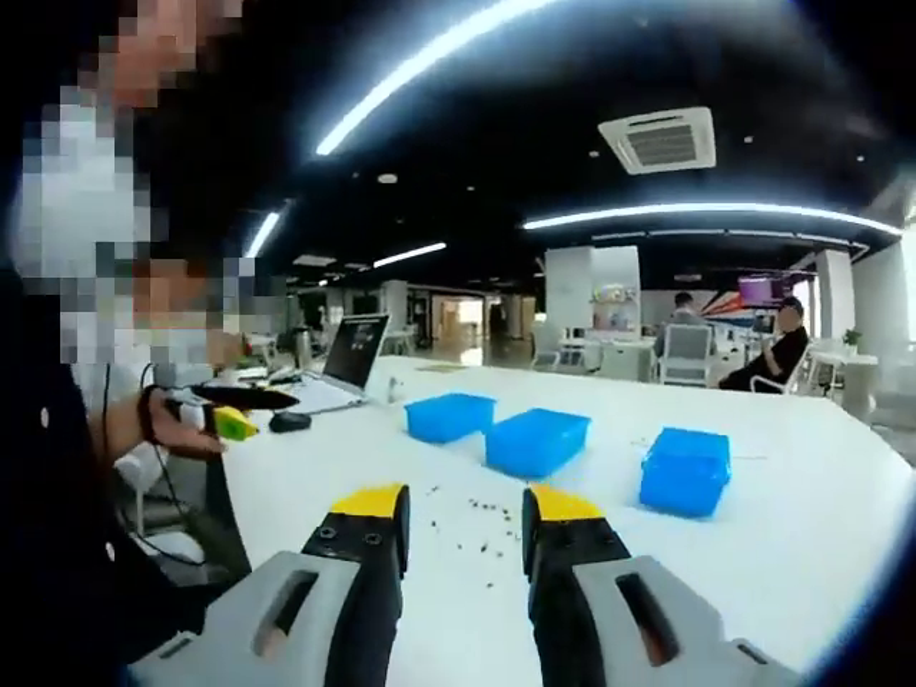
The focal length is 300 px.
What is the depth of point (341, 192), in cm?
318.2
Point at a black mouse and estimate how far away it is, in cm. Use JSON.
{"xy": [291, 421], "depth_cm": 53.4}
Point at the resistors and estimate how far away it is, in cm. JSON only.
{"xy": [485, 505], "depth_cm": 32.6}
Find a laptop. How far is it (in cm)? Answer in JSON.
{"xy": [344, 358], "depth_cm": 91.2}
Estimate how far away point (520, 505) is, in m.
0.324
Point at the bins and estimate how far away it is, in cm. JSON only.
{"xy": [447, 417], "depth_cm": 52.1}
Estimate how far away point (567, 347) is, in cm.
375.7
